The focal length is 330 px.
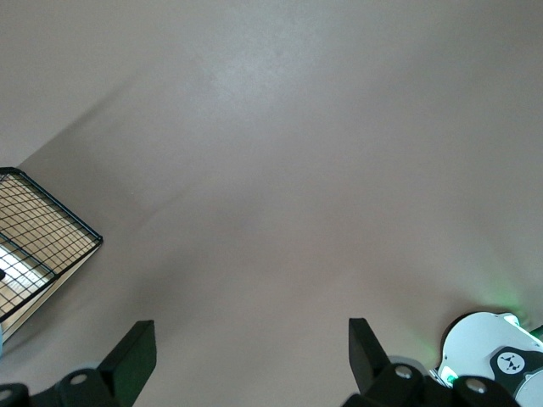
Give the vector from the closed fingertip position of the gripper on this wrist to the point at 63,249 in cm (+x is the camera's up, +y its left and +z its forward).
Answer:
(0.5, 24.7, 23.6)

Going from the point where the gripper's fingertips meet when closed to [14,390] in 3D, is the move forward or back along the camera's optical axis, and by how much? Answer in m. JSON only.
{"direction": "back", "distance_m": 0.066}

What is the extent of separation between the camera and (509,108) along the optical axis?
1.836 ft

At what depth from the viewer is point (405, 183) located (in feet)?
1.821

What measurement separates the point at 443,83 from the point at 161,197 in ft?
1.596

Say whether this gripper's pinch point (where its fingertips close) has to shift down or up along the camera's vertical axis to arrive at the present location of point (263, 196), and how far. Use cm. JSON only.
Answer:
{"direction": "up", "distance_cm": 7.3}

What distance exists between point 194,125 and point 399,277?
1.428 feet

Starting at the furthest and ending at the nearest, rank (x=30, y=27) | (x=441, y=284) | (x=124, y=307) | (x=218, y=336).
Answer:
(x=441, y=284) → (x=218, y=336) → (x=124, y=307) → (x=30, y=27)

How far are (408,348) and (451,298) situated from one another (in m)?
0.125

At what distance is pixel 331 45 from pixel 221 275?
0.398 m

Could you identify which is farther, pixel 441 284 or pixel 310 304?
pixel 441 284

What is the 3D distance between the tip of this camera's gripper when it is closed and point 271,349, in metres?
0.453

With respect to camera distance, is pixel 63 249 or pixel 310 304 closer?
pixel 63 249

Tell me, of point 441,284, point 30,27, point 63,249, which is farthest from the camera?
point 441,284

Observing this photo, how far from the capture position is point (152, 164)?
48.5cm

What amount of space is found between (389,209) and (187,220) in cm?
33.5

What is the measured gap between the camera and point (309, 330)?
1.894 ft

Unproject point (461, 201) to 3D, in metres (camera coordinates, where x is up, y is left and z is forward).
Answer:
(0.006, -0.335, 0.579)

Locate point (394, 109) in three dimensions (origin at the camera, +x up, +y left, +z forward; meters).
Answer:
(0.154, -0.196, 0.528)

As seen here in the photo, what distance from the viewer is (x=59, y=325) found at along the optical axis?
506 mm

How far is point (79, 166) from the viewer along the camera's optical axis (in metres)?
0.469

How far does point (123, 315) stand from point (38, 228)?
0.657 ft

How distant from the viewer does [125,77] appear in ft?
1.504

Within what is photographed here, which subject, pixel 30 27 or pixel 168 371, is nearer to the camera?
pixel 30 27

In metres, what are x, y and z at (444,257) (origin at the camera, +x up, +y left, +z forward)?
(-0.096, -0.311, 0.595)

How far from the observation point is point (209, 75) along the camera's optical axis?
476mm

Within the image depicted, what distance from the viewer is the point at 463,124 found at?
1.811 feet
